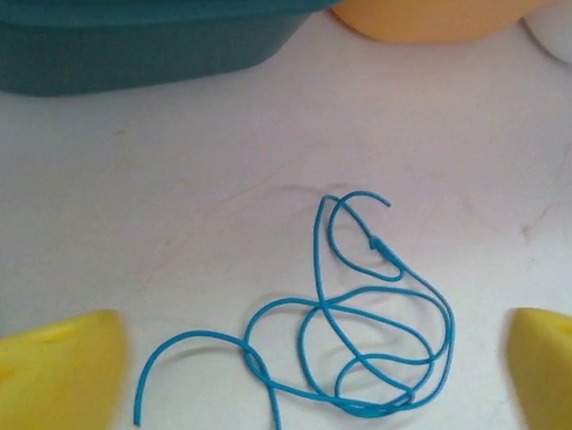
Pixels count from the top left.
Operator: Left or right: which lateral move takes the gripper away from the teal bin near (143,46)?
A: right
B: left
Robot: A
Operator: If the gripper has to get away from the teal bin near (143,46), which way should it move vertically in the image, down or up?
A: down
B: up
Robot: A
Operator: So if the arm pushes the gripper 30 mm forward, do the fingertips end up past the teal bin near (143,46) or not?
A: Yes
B: No
Robot: B
